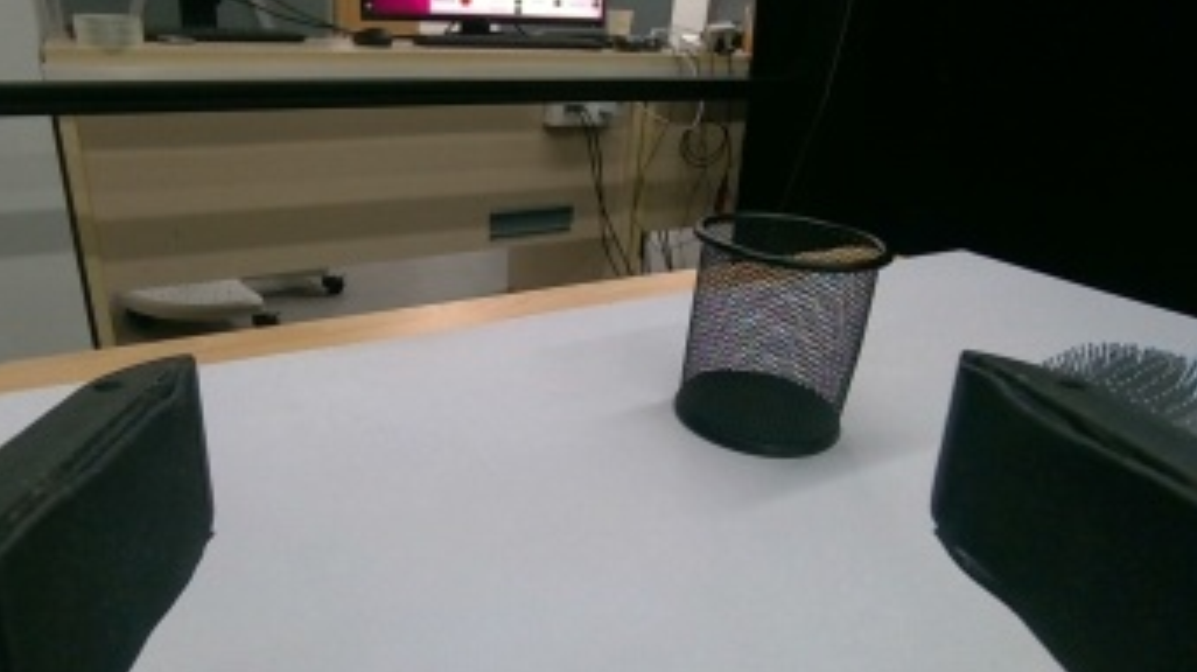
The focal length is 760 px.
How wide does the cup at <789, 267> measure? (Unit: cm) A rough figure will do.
Approx. 8 cm

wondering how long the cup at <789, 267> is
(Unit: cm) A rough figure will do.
Approx. 12 cm

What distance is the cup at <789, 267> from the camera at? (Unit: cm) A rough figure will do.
Approx. 32 cm

